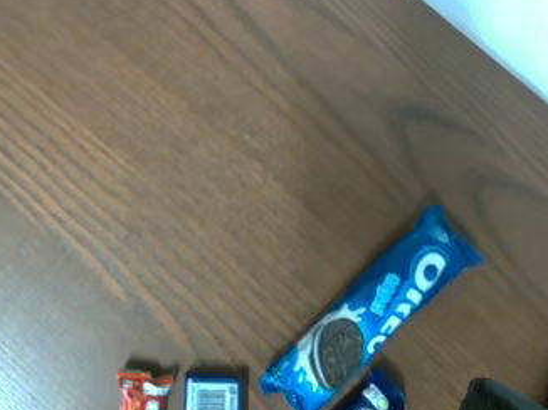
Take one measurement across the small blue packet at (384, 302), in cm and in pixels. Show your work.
True size: about 16.8 cm
Opposite edges: (287, 398), (454, 235)
Size in the image = sqrt((454 - 287)^2 + (398 - 235)^2) = 233 px
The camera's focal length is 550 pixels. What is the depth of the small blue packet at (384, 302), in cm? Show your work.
Distance from the camera = focal length * true size / size in the image = 550 * 16.8 / 233 = 39.7 cm
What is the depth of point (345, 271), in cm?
42.1
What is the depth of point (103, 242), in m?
0.403
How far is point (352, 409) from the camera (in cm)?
39.0
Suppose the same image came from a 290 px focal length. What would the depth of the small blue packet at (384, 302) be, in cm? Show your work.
Distance from the camera = focal length * true size / size in the image = 290 * 16.8 / 233 = 20.9 cm
